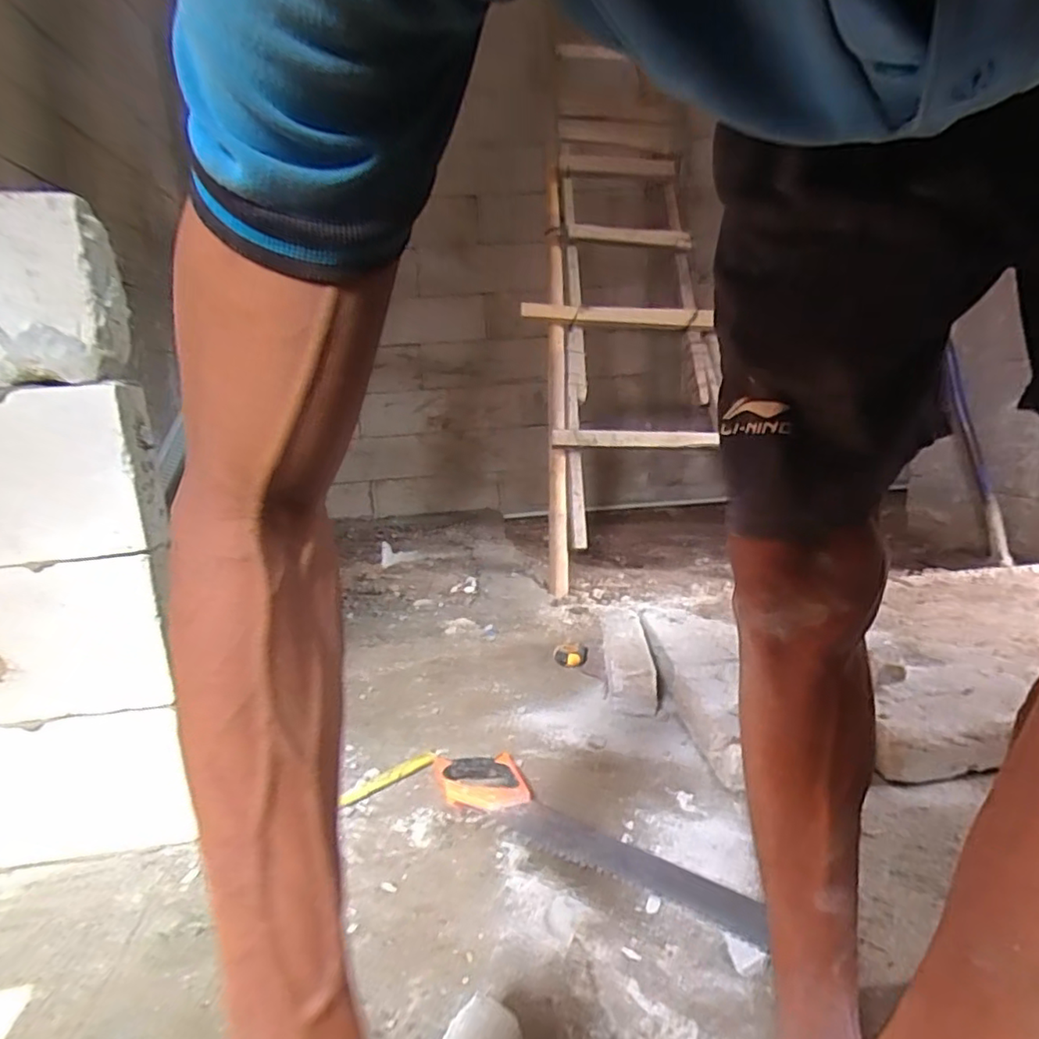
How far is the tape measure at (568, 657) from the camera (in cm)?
131.0
